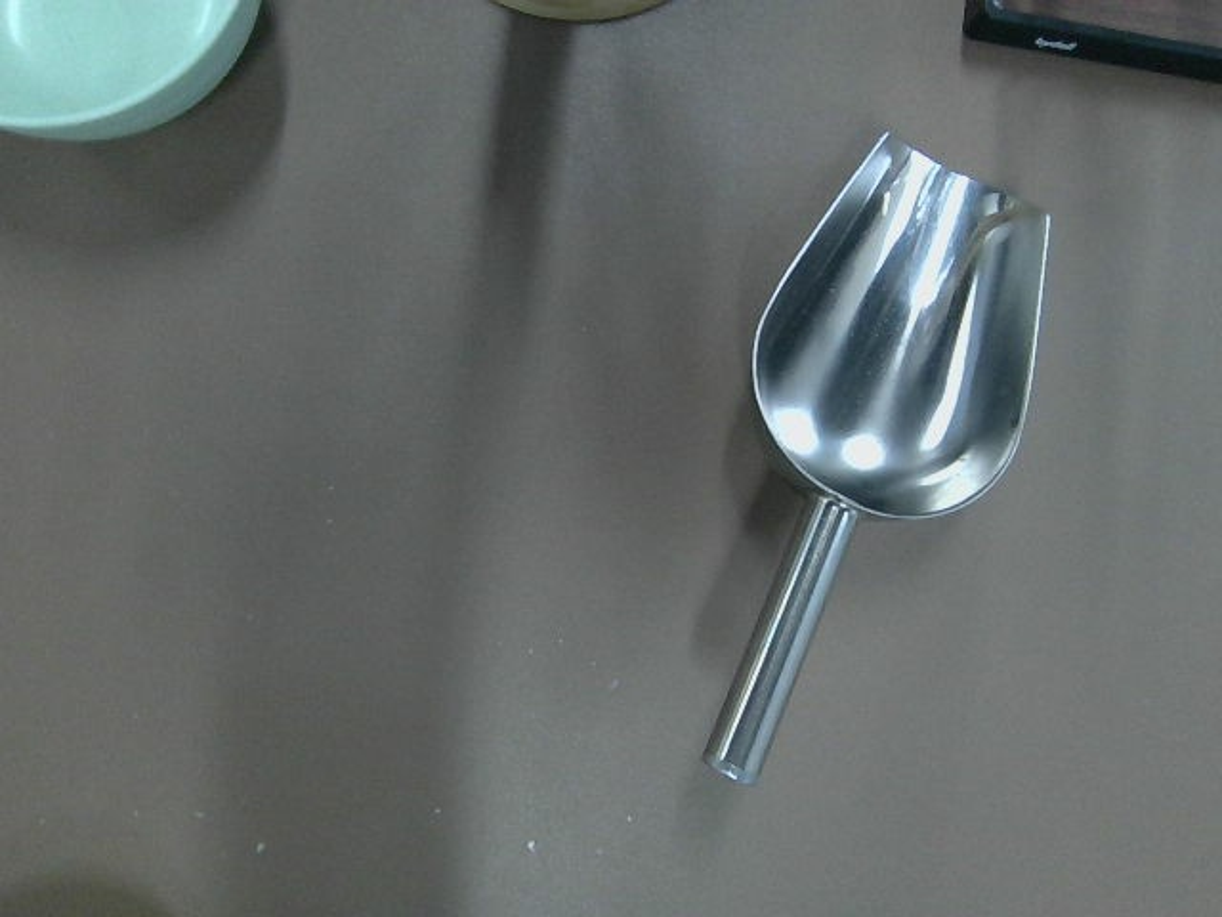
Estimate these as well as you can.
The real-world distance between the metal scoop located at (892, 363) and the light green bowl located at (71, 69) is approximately 31.2 cm.
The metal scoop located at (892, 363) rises 5.5 cm from the table.
